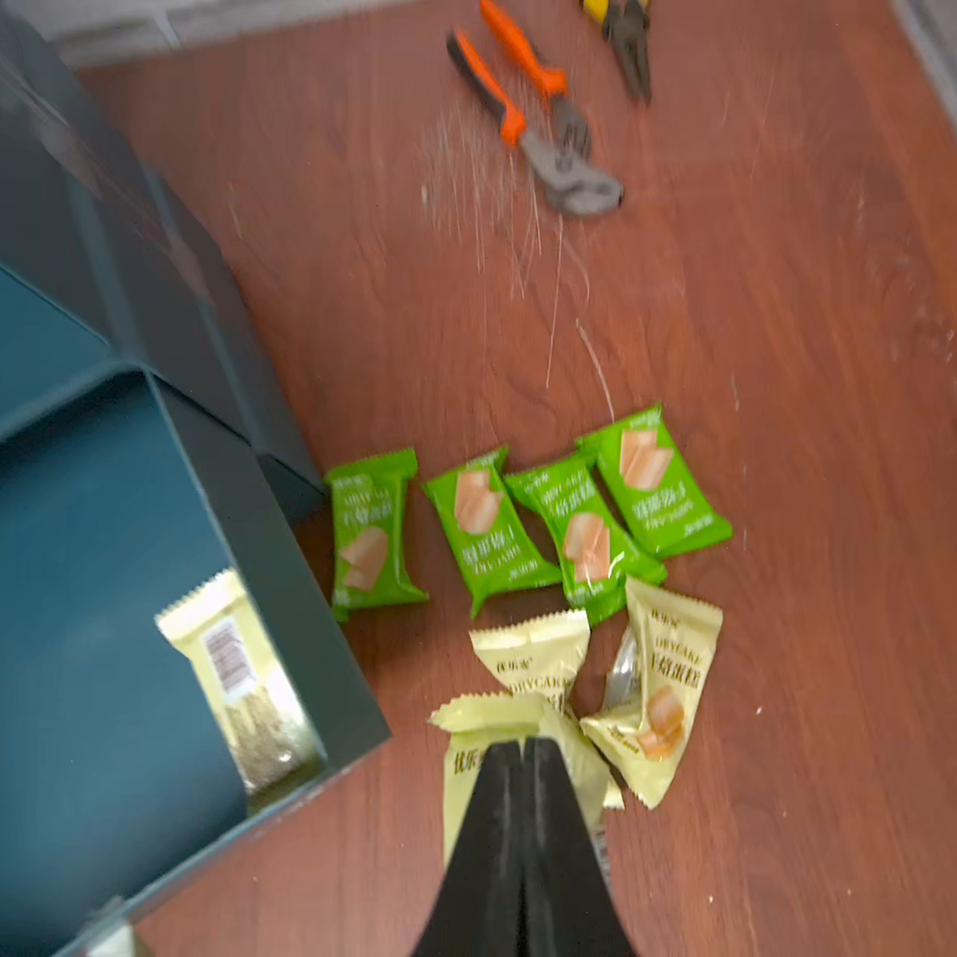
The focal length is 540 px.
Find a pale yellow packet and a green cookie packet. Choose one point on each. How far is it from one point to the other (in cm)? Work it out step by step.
Pale yellow packet: pixel (675, 626), depth ~ 24.8 cm
Green cookie packet: pixel (675, 523), depth ~ 26.7 cm
Difference in the image plane ~ 4.3 cm
Depth difference = 26.7 - 24.8 = 1.9 cm
Straight-line distance = sqrt(difference in the image plane**2 + depth difference**2) = sqrt(4.3**2 + 1.9**2) = 4.7 cm
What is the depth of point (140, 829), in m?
0.190
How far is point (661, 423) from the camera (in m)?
0.286
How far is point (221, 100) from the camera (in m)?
0.428
